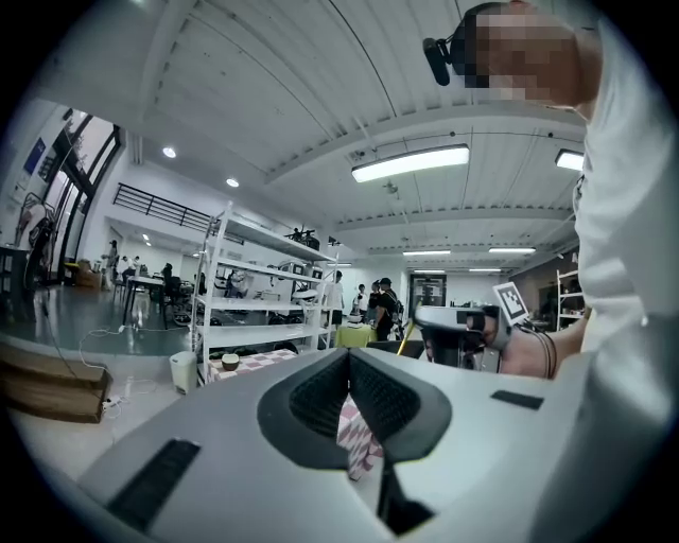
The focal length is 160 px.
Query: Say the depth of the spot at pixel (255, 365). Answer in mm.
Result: 812mm
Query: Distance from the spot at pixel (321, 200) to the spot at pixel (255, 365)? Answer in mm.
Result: 2737mm
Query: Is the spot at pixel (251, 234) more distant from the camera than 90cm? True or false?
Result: true
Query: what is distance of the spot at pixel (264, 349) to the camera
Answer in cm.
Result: 218.3cm
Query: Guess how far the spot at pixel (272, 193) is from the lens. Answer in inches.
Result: 91.3in
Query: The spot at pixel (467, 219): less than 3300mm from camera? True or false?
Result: true
